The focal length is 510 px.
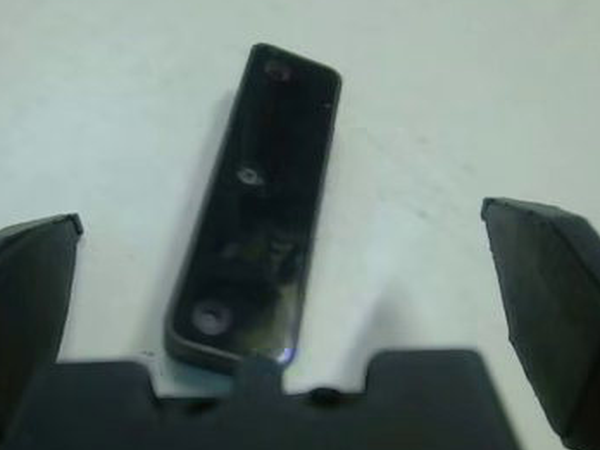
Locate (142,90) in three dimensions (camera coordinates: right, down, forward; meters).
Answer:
(-0.045, -0.038, 0.144)

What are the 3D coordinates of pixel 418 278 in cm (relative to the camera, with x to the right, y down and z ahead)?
(3.2, 1.5, 14.1)

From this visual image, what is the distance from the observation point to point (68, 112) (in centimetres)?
13.2

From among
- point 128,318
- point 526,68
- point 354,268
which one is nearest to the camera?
point 128,318

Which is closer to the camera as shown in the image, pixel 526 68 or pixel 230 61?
pixel 230 61

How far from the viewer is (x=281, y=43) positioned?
0.566 feet

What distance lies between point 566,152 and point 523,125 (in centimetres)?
1.8

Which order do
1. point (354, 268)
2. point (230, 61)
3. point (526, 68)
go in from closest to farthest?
point (354, 268) < point (230, 61) < point (526, 68)

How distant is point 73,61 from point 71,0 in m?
0.025

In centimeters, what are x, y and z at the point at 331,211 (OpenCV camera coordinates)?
(0.9, -0.4, 14.3)

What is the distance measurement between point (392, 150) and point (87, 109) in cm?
9.0

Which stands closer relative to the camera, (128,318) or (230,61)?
(128,318)

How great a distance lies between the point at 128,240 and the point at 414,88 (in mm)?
115

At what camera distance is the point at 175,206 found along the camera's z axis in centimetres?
12.8

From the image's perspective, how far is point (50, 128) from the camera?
0.420ft

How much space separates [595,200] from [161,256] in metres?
0.149

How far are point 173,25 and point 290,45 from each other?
3.9 centimetres

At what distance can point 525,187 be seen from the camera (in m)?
0.174

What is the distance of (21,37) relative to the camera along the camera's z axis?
0.140 m

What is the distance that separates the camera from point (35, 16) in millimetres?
145

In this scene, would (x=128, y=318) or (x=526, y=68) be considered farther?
(x=526, y=68)

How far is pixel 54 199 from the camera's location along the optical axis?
11.8 cm

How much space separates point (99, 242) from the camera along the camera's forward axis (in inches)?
4.60
